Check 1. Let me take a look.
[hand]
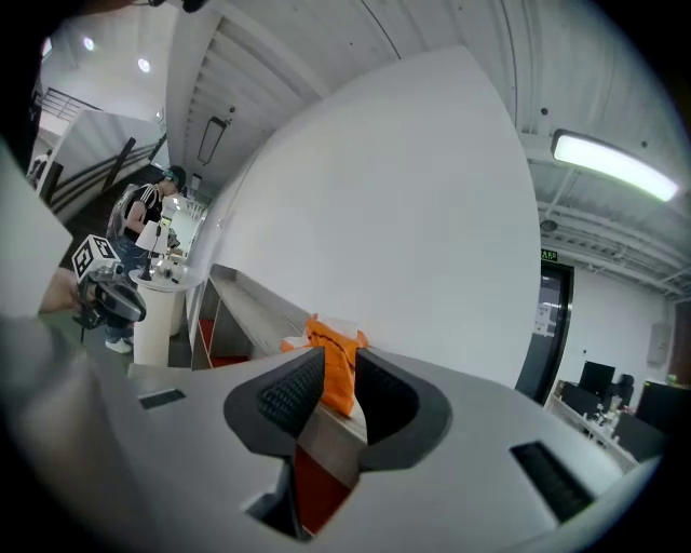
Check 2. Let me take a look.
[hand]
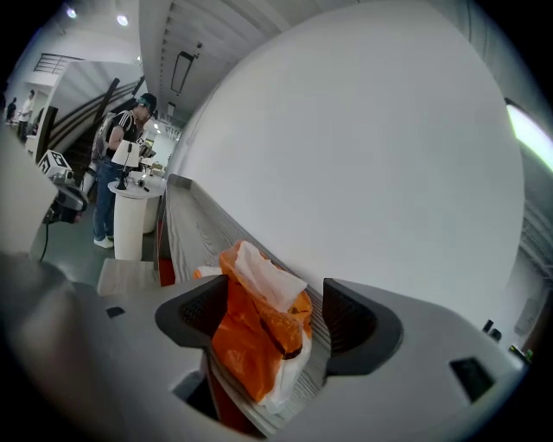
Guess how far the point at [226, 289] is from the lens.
About 88 mm.
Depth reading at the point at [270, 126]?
About 279 mm.
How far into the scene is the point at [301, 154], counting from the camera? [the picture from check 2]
About 207 mm.
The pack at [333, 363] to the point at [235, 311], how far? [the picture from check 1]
About 288 mm.
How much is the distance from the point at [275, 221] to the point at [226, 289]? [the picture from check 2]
About 147 mm.
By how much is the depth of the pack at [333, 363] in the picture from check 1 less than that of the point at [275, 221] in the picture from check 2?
46 mm.
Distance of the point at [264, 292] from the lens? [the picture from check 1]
About 502 mm.
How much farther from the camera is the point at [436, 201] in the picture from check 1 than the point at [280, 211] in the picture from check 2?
51 mm.
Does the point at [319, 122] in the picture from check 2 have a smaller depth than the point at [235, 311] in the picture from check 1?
Yep.
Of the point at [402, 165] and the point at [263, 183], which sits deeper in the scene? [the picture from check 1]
The point at [263, 183].
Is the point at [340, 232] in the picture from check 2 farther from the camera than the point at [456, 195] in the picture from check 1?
Nope.
